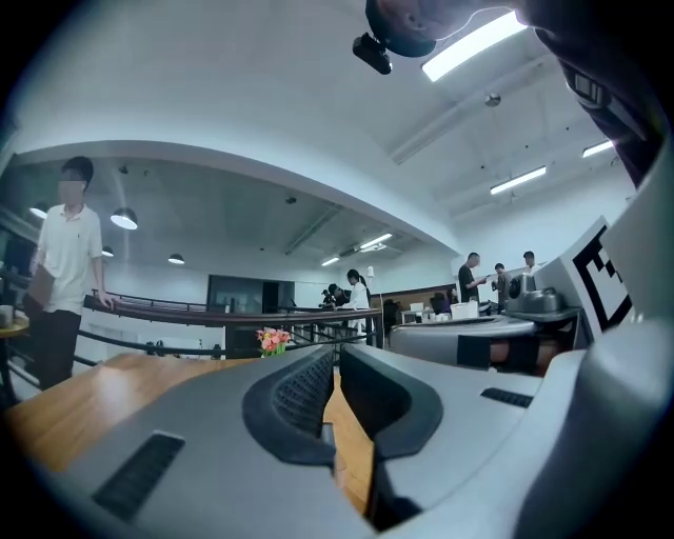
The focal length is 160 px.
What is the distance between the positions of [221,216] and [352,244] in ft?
15.843

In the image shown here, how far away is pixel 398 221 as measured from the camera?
239.2cm

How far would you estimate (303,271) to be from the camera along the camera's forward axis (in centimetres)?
737.1

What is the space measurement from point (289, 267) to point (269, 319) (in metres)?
6.318

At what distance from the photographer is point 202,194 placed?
306.5 centimetres

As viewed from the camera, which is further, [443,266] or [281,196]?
[443,266]

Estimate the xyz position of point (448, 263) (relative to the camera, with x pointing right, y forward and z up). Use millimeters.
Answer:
(3576, 4551, 154)

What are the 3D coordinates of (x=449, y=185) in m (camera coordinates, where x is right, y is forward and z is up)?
(2.856, 3.317, 2.125)

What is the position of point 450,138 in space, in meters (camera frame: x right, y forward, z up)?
(2.120, 2.113, 2.458)

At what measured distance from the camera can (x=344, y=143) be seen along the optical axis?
1.975 m

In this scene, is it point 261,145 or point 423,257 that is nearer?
point 261,145

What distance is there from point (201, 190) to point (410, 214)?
15.368 feet

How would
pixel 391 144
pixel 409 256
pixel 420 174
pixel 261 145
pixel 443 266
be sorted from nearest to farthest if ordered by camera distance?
1. pixel 261 145
2. pixel 391 144
3. pixel 420 174
4. pixel 443 266
5. pixel 409 256

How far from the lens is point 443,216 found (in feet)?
12.129

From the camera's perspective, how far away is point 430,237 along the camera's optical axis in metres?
2.981

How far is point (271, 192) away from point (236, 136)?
253.0 cm

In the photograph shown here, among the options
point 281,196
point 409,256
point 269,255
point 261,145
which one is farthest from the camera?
point 269,255

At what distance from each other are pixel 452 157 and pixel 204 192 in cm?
574.5

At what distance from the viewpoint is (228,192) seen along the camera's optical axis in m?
3.210

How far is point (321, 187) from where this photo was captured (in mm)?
1631

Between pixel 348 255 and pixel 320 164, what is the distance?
15.180 feet

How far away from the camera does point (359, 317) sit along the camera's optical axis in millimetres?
1476

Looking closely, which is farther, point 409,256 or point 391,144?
point 409,256
